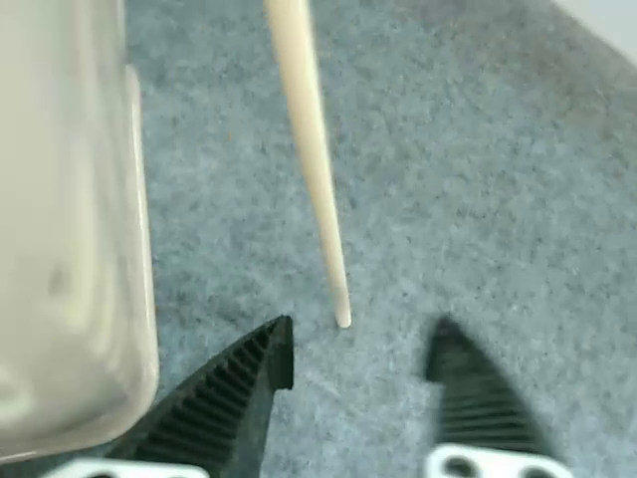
> the spot at pixel (522, 329) further than 10 centimetres from cam
Reply YES or NO.
YES
> the spot at pixel (447, 209) further than 9 centimetres from cam
Reply YES or NO.
YES
> the spot at pixel (333, 164) further than 42 centimetres from cam
Reply YES or NO.
NO
> the spot at pixel (218, 167) further than 7 centimetres from cam
Reply YES or NO.
YES
> the spot at pixel (205, 117) further than 10 centimetres from cam
Reply YES or NO.
YES
> the spot at pixel (354, 416) further than 9 centimetres from cam
Reply YES or NO.
YES
